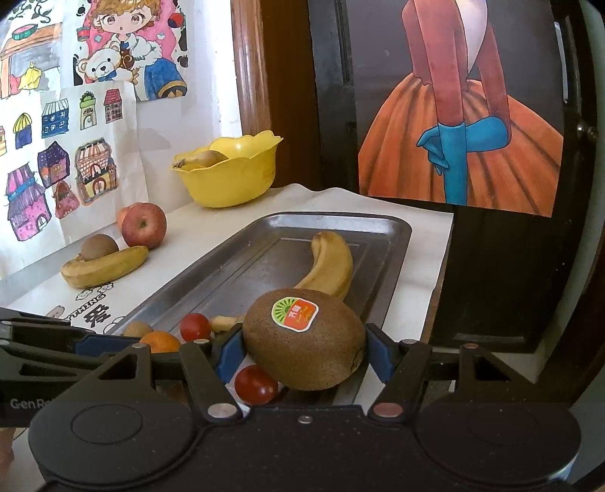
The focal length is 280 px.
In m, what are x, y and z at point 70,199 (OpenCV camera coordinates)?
(-0.387, -0.102, 0.340)

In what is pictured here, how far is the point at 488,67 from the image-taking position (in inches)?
18.80

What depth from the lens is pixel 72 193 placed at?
34.2cm

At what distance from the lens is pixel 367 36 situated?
54.8 centimetres

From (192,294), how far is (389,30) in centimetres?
74.9

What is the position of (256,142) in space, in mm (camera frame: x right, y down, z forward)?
(-103, -251, 558)

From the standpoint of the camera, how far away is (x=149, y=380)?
0.06 m

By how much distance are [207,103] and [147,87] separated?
0.541 ft

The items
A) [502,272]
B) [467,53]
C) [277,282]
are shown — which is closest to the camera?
[277,282]

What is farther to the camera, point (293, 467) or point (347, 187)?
point (347, 187)

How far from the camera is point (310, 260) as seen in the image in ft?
0.99

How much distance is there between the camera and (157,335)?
0.515 ft

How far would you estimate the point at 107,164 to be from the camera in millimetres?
390

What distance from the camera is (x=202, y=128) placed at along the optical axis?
0.56 meters

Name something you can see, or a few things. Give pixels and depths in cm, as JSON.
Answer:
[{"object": "stickered kiwi", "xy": [304, 344], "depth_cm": 11.3}]

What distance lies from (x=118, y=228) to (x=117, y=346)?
13.57 inches

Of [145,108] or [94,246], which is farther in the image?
[145,108]

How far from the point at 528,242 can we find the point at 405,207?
55.1 cm
